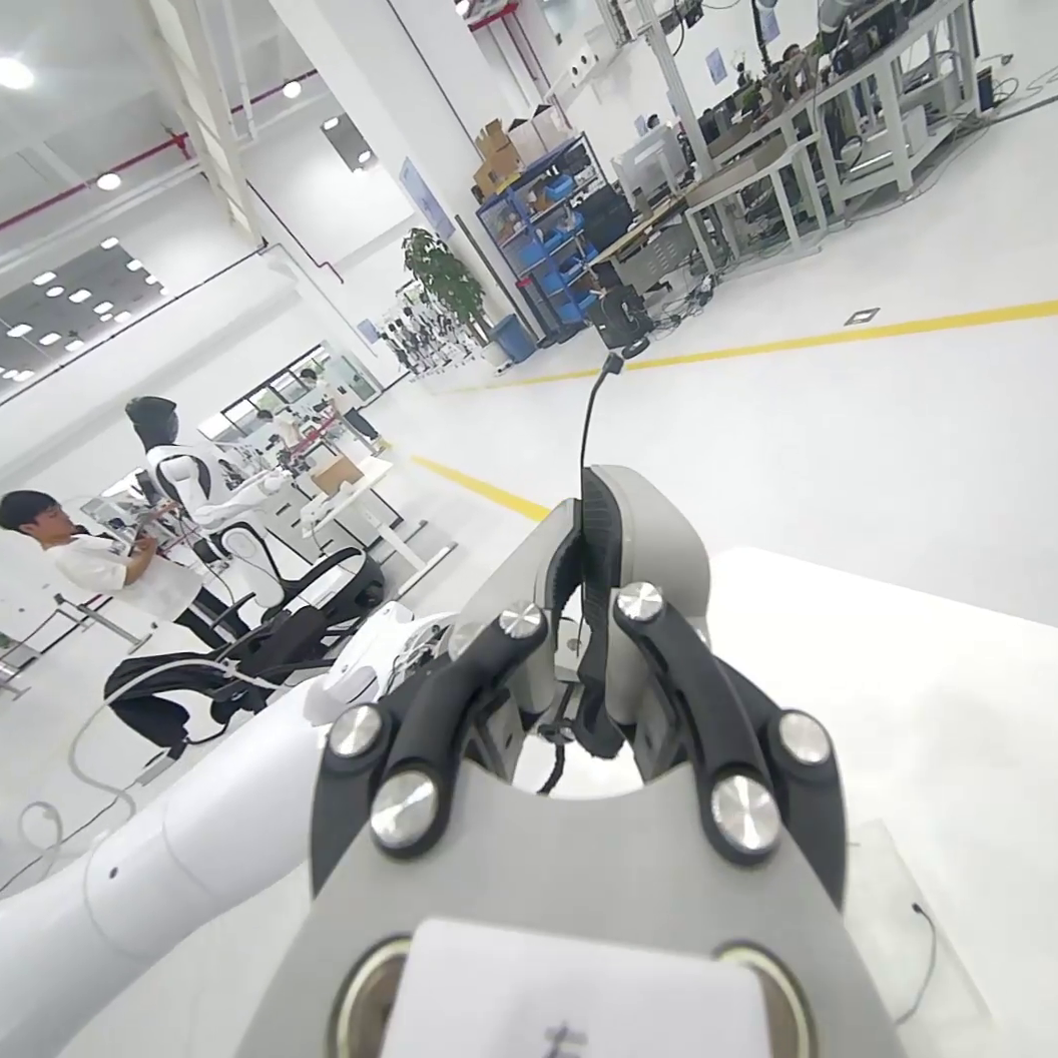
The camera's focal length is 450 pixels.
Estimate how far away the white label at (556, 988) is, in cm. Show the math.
Physical span ≈ 3.6 cm
Endpoints: (400, 988), (759, 988)
Span in the image = 759 − 400 = 359 px
Depth = focal length × physical span / span in the image = 450 × 3.6 / 359 = 4.5 cm
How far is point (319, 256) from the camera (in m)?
6.22
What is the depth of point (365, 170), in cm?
601.4
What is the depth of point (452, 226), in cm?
496.9
